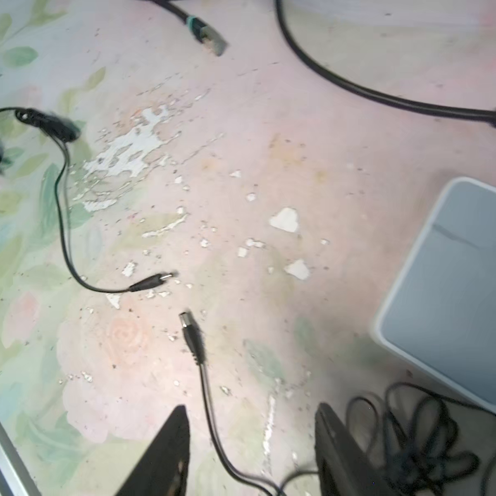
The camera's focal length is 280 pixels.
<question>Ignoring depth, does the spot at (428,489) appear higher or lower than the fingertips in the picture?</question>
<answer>Lower</answer>
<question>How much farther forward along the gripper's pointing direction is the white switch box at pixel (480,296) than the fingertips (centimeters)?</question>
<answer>6.2 centimeters</answer>
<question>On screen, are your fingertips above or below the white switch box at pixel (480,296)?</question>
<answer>Below</answer>
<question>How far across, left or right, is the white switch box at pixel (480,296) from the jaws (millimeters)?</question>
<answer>Right by 126 millimeters</answer>
